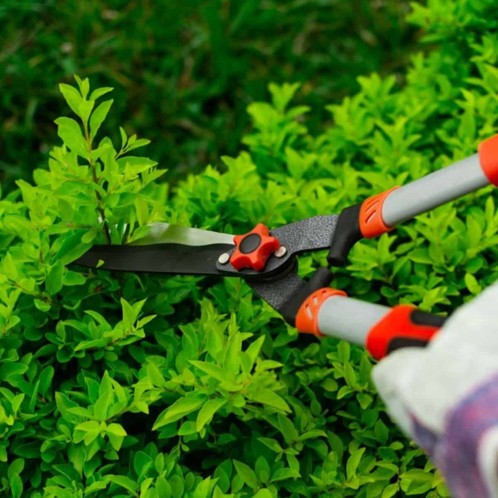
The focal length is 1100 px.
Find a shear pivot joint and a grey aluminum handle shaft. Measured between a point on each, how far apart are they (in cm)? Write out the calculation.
Shear pivot joint: at (254, 248), depth ~ 150.9 cm
Grey aluminum handle shaft: at (433, 191), depth ~ 139.1 cm
Difference in the image plane ~ 23.9 cm
Depth difference = 150.9 - 139.1 = 11.8 cm
Total distance = sqrt(difference in the image plane**2 + depth difference**2) = sqrt(23.9**2 + 11.8**2) = 26.7 cm
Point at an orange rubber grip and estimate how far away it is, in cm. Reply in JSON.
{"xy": [400, 331], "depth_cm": 119.2}
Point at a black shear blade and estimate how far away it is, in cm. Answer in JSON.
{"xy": [156, 258], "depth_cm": 155.8}
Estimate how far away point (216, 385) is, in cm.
143.3
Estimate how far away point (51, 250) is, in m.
1.561
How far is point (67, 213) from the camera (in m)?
1.507
